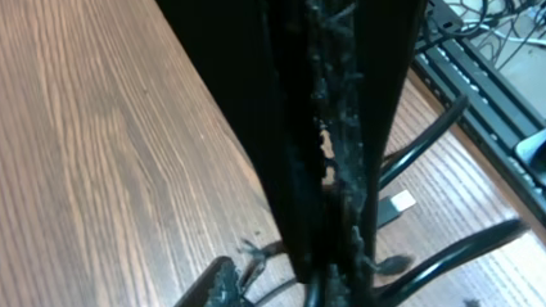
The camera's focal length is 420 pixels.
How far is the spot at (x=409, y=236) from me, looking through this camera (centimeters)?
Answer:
That's 35.9 centimeters.
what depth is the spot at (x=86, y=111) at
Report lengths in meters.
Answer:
Looks like 0.458 meters.
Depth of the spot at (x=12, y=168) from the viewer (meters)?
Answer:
0.439 meters, roughly.
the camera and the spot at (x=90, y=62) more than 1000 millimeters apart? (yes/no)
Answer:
No.
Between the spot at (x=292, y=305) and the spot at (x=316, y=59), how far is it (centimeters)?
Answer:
My estimate is 31.6 centimeters.
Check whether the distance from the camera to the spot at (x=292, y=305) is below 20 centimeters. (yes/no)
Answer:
No.
